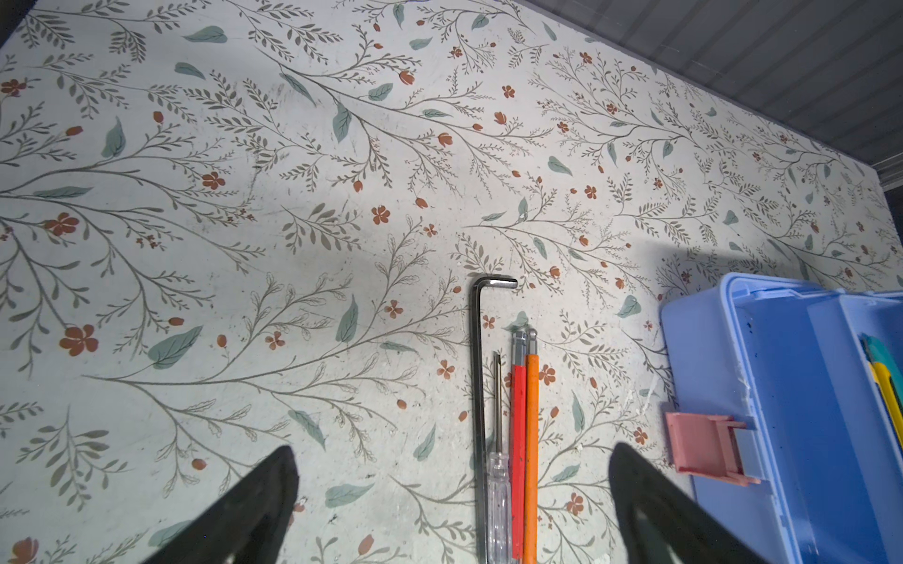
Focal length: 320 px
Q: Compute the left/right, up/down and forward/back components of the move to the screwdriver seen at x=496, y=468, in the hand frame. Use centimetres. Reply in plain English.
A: The end effector reaches the screwdriver seen at x=496, y=468 with its fingertips after moving 3.6 centimetres to the right, 13.8 centimetres down and 9.4 centimetres forward.
